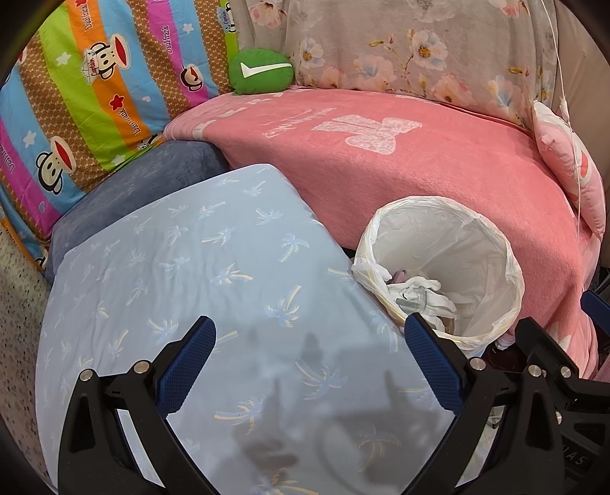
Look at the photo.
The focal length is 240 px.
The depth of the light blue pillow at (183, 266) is 12.3 in.
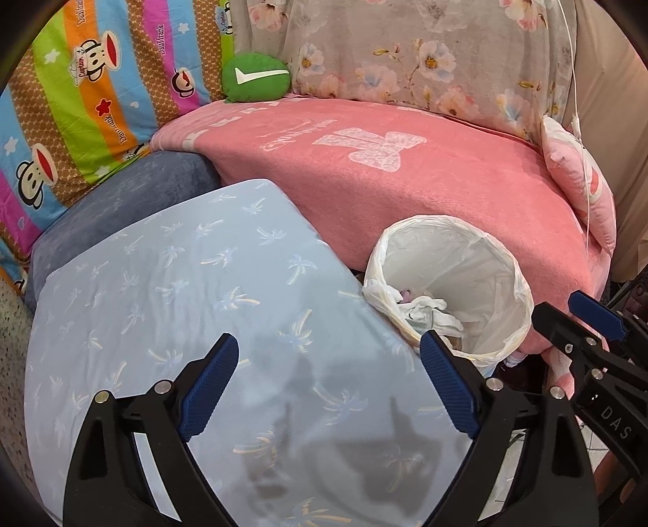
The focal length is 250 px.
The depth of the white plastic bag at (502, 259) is 13.1 in.
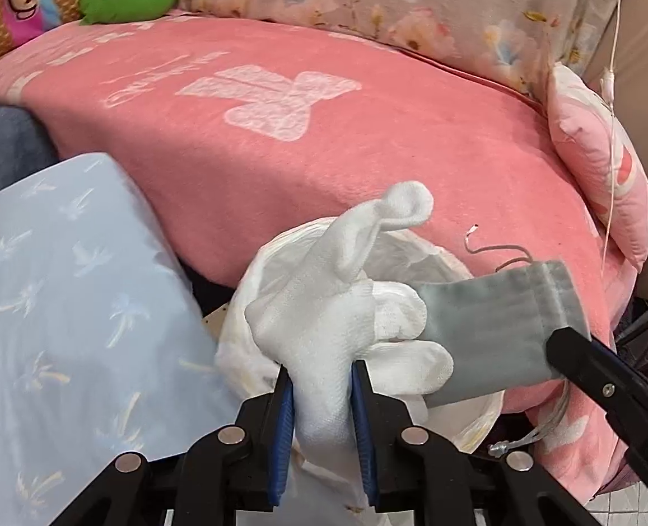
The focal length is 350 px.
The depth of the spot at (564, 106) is 18.5 in.
